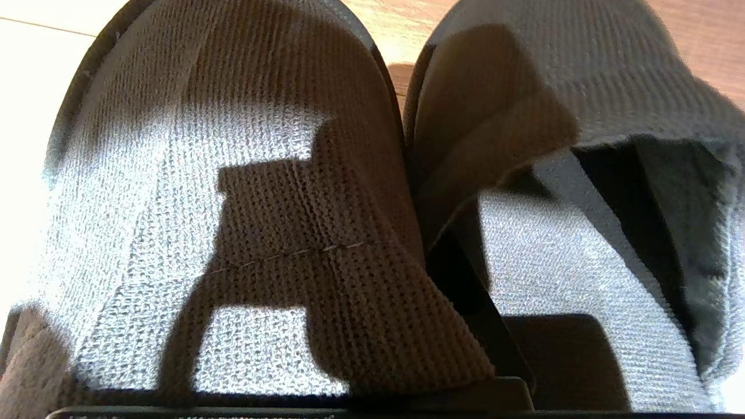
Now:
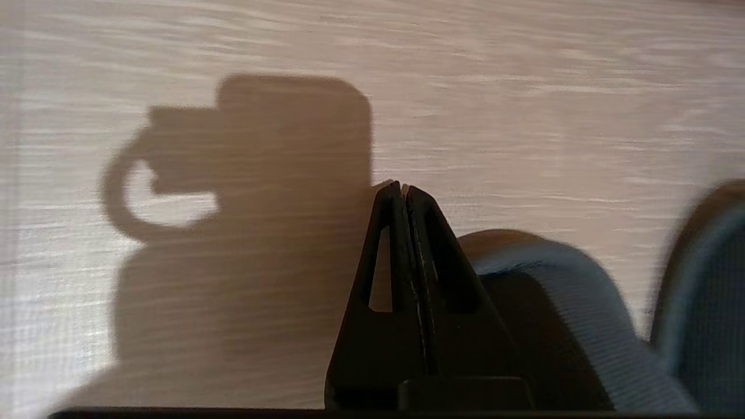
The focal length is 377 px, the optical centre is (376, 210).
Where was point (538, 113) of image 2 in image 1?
out of view
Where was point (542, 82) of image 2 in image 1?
out of view
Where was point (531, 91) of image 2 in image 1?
out of view
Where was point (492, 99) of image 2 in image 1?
out of view
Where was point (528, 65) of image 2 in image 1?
out of view
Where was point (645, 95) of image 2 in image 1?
out of view
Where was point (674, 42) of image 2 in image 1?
out of view
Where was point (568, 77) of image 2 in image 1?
out of view
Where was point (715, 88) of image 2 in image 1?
out of view
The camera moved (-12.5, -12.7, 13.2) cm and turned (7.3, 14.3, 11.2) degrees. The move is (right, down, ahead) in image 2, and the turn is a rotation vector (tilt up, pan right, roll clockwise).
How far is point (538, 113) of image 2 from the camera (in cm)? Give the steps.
Match in image 1: out of view, so can't triangulate
Depth ≈ 12.3 cm
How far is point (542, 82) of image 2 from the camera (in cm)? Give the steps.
Match in image 1: out of view, so can't triangulate
Depth ≈ 12.3 cm
